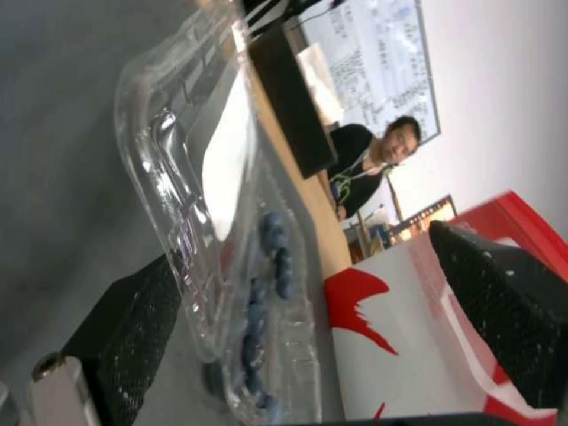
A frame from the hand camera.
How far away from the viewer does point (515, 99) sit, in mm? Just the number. 2697
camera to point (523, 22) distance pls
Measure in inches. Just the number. 93.5
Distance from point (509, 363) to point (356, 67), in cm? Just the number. 256.4
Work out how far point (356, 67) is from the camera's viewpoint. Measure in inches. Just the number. 94.3
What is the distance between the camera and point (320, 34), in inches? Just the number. 87.8
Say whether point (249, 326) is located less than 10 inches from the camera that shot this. yes
